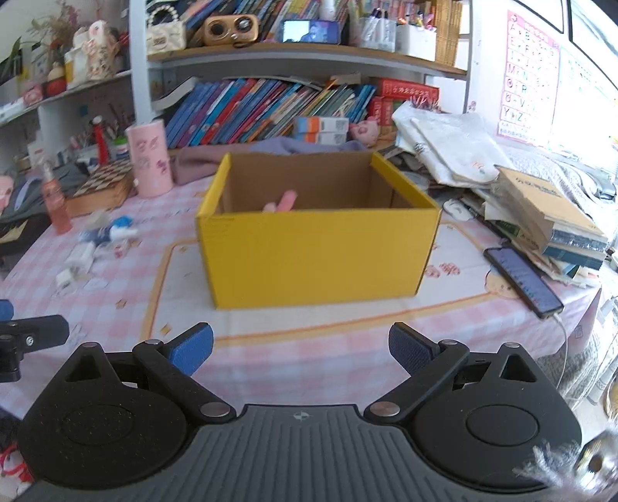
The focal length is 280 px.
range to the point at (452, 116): 68.2 cm.
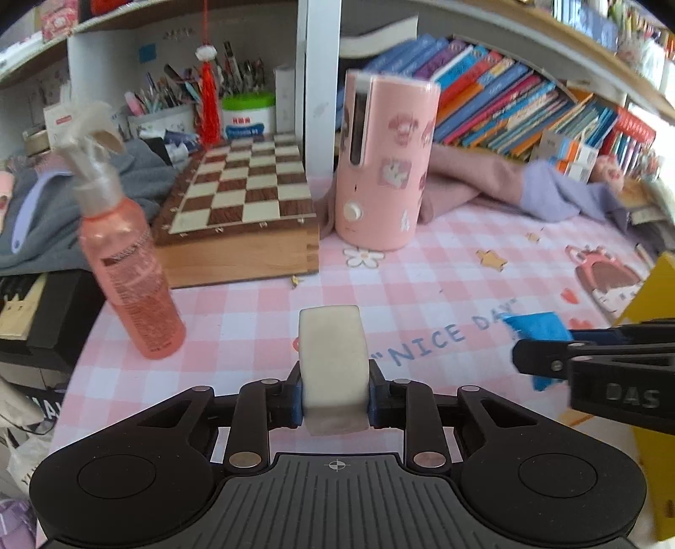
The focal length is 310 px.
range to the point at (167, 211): 25.5 cm.
